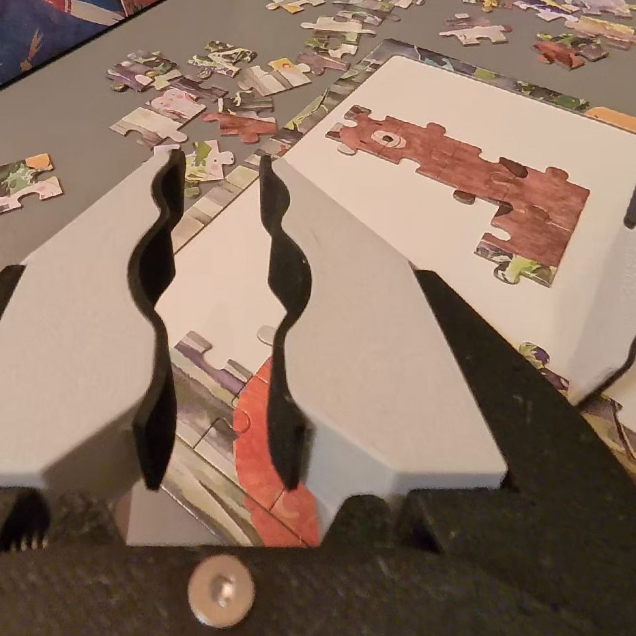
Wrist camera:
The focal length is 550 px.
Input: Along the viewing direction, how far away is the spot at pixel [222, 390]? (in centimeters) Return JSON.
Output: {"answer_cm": 20.4}
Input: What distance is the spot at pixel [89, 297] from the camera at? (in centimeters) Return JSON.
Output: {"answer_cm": 8.5}
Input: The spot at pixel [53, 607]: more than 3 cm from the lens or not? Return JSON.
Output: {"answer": true}
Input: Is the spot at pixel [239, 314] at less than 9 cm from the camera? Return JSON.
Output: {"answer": false}
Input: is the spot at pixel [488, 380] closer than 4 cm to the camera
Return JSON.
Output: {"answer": false}
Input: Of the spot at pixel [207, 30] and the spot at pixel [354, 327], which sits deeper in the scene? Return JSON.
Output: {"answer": "spot at pixel [207, 30]"}
